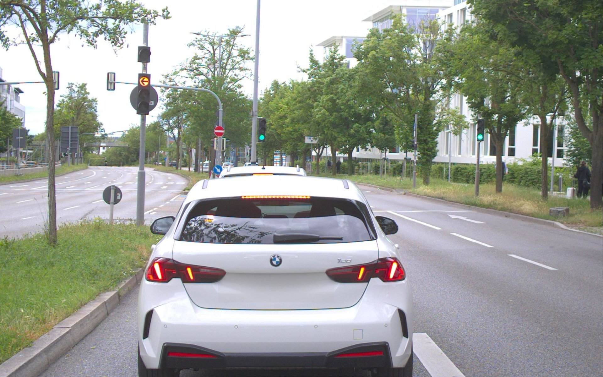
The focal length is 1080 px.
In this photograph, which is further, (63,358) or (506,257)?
(506,257)

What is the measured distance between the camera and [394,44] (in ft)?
202

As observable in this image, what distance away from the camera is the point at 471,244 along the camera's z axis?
22240mm

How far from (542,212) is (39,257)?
845 inches

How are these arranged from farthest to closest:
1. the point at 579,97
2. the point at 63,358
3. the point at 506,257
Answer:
the point at 579,97
the point at 506,257
the point at 63,358

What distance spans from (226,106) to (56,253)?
164ft

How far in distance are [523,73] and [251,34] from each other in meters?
36.5

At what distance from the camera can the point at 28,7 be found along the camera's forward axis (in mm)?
14906

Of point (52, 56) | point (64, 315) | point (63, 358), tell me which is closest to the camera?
point (63, 358)

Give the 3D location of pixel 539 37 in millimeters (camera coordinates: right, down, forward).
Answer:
(7239, -4413, 32478)

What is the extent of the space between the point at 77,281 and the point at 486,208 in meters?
27.4

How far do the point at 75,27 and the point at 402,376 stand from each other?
10215 millimetres

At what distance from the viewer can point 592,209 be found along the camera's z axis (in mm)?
34661

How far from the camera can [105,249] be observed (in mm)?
15638

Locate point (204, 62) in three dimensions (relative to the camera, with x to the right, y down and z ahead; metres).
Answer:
(-6.88, -8.81, 77.86)

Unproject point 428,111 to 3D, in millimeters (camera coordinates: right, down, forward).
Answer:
(7722, -4353, 64561)

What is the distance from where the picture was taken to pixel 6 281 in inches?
483

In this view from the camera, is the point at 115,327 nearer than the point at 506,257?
Yes

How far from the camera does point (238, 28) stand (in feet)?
260

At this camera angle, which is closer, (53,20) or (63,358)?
(63,358)

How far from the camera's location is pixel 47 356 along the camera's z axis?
795 centimetres

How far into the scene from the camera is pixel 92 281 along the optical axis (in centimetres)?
1219

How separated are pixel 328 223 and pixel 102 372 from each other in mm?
2570
